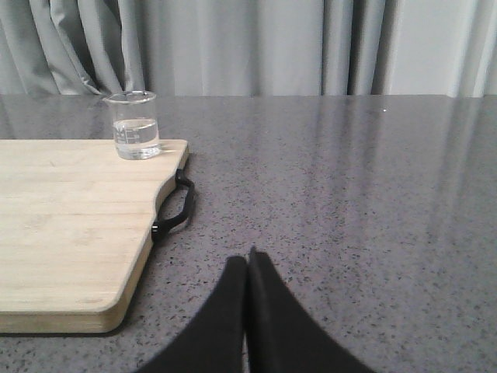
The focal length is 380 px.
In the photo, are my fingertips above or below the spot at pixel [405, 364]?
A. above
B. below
A
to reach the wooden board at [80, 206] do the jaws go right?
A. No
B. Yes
A
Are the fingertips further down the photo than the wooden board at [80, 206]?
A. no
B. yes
B
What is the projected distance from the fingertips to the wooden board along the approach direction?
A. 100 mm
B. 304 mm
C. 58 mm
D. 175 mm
D
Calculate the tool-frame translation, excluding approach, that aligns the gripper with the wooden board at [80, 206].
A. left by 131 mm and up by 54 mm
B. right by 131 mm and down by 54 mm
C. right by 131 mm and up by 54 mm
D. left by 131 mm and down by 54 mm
D
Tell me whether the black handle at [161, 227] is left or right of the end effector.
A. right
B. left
B
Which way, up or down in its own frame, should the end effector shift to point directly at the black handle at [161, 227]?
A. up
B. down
B
